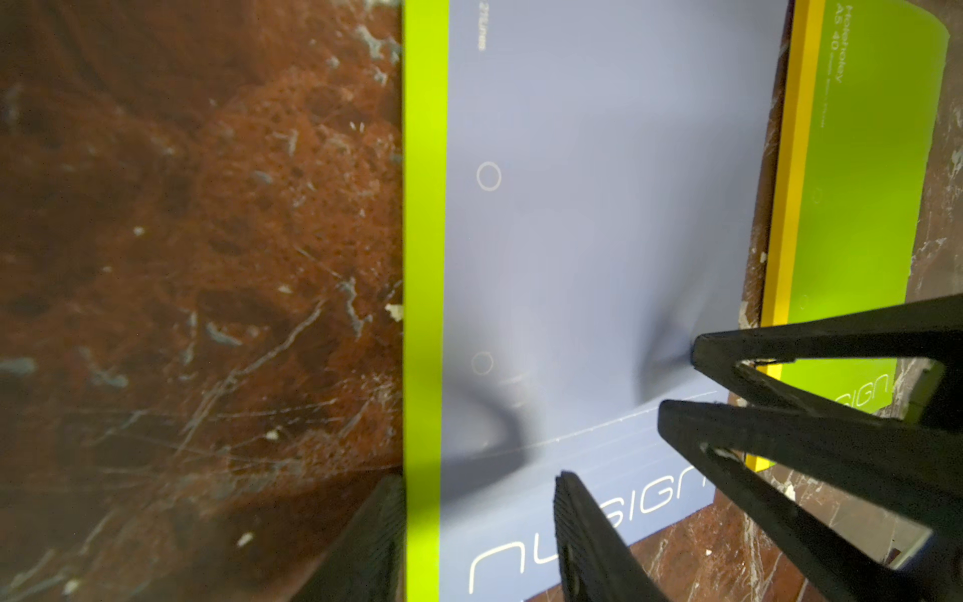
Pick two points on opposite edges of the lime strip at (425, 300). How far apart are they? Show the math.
Physical size ≈ 1.0 cm
Edge pixels: (403, 300), (443, 301)
Apparent size = sqrt((443 - 403)^2 + (301 - 300)^2) = 40 px
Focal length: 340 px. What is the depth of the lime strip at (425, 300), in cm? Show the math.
Distance from the camera = focal length * physical size / apparent size = 340 * 1.0 / 40 = 8.5 cm
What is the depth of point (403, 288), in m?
0.090
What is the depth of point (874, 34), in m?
0.157
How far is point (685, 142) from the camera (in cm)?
11.7
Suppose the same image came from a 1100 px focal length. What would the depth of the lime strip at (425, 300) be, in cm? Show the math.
Distance from the camera = focal length * physical size / apparent size = 1100 * 1.0 / 40 = 27.5 cm
